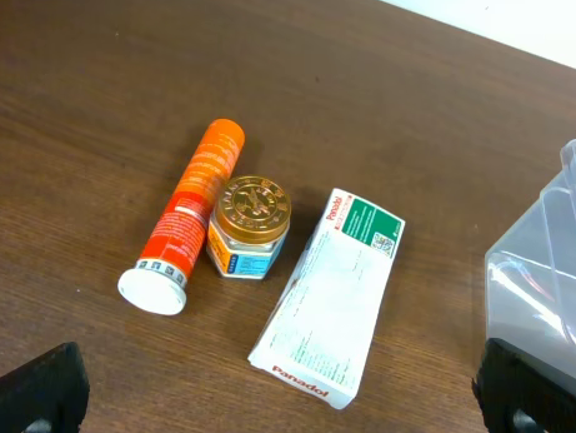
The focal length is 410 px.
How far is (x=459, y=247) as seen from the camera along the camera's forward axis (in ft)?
0.971

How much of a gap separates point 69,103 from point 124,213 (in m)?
0.113

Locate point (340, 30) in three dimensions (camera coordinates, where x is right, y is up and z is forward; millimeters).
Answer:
(60, 213, 466)

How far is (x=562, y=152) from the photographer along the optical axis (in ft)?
0.747

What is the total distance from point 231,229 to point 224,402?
0.084 meters

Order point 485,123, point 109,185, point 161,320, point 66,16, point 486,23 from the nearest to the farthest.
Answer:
1. point 161,320
2. point 109,185
3. point 66,16
4. point 485,123
5. point 486,23

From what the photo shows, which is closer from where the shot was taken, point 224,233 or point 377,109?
point 224,233

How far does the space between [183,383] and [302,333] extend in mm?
64

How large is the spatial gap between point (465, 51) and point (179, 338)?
19.09 inches

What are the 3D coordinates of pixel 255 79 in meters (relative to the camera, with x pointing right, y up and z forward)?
(-0.030, 0.125, 0.370)

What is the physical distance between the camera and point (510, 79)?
0.485 meters

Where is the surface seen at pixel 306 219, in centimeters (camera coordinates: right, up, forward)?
(1.3, -0.2, 28.0)

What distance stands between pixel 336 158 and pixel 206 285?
0.154 metres

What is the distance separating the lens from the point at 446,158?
359 millimetres

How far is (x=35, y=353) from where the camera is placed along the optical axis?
0.628 ft

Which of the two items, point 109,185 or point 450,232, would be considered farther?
point 450,232

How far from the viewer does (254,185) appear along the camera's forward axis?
0.216 meters

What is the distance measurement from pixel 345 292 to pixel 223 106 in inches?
7.71

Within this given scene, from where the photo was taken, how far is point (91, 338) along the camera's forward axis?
0.201 meters

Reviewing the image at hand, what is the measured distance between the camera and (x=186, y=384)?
198 millimetres

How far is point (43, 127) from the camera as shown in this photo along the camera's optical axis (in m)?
0.279

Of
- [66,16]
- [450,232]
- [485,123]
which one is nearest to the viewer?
[450,232]
